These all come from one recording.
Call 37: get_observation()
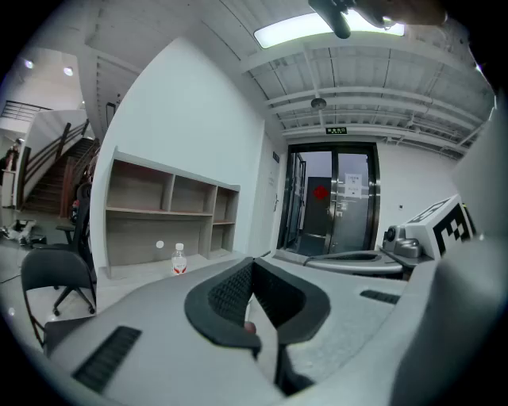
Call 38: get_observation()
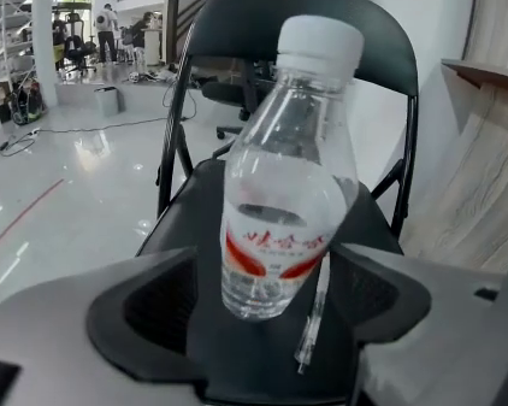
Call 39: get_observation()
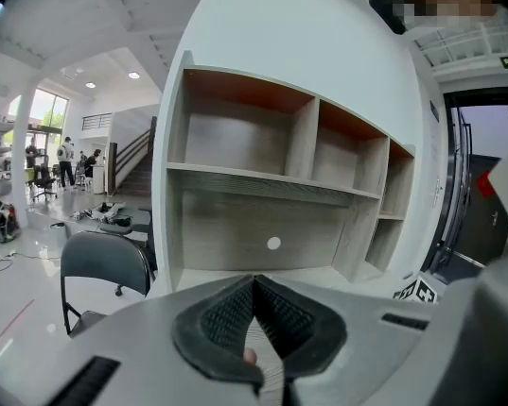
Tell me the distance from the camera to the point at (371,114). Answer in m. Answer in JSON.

{"estimate_m": 0.45}

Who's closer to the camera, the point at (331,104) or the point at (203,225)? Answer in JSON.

{"estimate": "point at (331,104)"}

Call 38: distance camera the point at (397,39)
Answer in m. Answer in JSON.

{"estimate_m": 0.18}

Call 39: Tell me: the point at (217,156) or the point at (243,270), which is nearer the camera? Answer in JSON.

{"estimate": "point at (217,156)"}

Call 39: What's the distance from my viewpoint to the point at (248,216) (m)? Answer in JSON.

{"estimate_m": 0.45}

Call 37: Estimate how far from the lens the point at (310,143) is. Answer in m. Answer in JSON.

{"estimate_m": 2.36}

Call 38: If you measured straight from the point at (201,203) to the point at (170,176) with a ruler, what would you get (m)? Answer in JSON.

{"estimate_m": 0.07}

